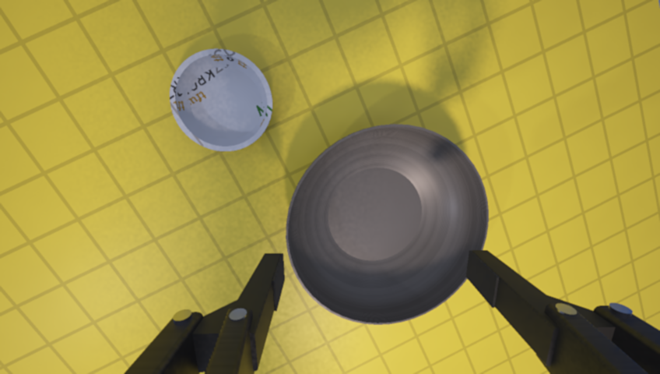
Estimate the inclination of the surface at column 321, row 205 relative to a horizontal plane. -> 25°
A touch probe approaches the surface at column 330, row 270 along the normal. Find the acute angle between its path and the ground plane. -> 56°
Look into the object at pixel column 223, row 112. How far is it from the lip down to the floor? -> 0.4 in
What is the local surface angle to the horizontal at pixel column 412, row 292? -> 57°
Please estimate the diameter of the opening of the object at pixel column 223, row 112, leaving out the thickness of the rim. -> 1.8 in
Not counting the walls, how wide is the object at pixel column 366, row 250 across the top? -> 4.4 in
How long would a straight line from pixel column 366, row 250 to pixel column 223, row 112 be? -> 4.8 in
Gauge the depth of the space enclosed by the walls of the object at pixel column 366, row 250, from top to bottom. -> 1.2 in
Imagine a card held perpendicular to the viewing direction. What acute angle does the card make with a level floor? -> 13°
